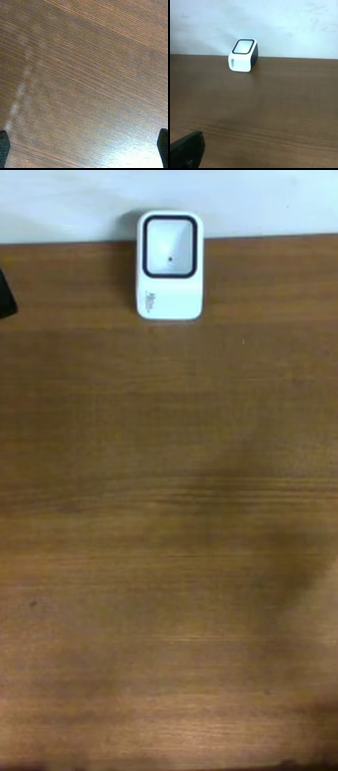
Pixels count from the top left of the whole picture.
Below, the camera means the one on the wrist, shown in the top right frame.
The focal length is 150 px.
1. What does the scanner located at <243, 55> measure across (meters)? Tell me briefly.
Looks like 0.116 meters.
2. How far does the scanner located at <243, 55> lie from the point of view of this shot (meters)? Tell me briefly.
0.556 meters or so.
